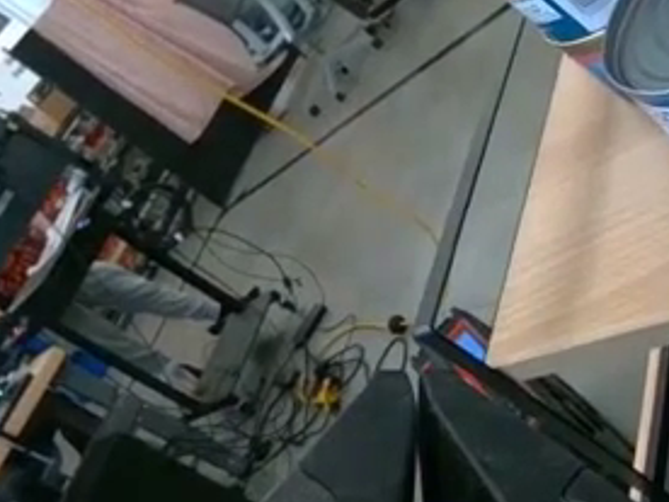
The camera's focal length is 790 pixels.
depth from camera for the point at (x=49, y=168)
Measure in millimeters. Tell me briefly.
In camera coordinates, the point at (x=49, y=168) has a depth of 2877 millimeters.
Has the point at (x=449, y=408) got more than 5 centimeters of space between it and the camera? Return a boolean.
true
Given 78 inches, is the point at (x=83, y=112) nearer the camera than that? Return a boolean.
false
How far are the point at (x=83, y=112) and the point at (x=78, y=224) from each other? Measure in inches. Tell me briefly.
The estimated distance from the point at (x=78, y=224) to the point at (x=83, y=112) is 73.4 inches.
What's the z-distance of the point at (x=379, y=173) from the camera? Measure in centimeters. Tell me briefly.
From the lens, the point at (x=379, y=173) is about 347.8 centimeters away.
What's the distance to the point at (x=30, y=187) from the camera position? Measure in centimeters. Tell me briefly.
The point at (x=30, y=187) lies at roughly 288.3 centimeters from the camera.
